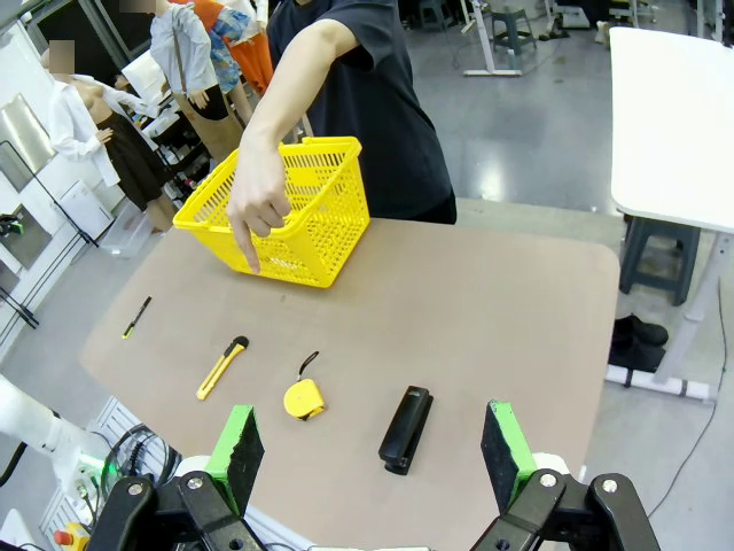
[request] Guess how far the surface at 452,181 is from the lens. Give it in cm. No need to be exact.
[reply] 238 centimetres
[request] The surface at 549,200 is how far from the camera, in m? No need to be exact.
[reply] 2.05 metres
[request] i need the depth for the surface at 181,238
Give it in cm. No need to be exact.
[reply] 112 centimetres
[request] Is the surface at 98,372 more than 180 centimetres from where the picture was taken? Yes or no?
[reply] No
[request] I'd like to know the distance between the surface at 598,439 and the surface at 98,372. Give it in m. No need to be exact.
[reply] 1.54 metres
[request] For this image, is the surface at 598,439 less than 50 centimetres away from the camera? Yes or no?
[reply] No
